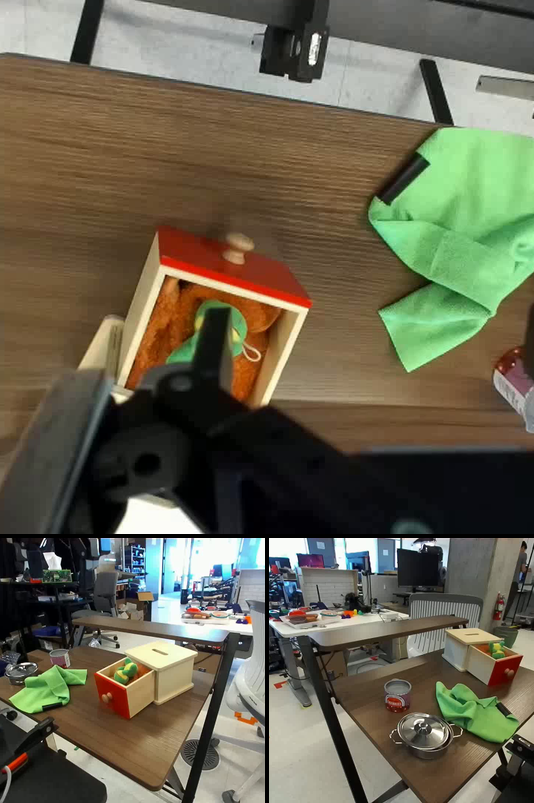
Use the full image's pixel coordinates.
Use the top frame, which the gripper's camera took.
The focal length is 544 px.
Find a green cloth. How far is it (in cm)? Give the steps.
Position in the image: (460, 216)
Opposite edges: (452, 127), (473, 335)
Size in the image = √((473 - 452)² + (335 - 127)²) = 209 px
True size ≈ 19.6 cm
Depth = focal length · true size / size in the image = 544 · 19.6 / 209 = 51.0 cm
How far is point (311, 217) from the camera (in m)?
0.466
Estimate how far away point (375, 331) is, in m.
0.523
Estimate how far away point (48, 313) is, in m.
0.463
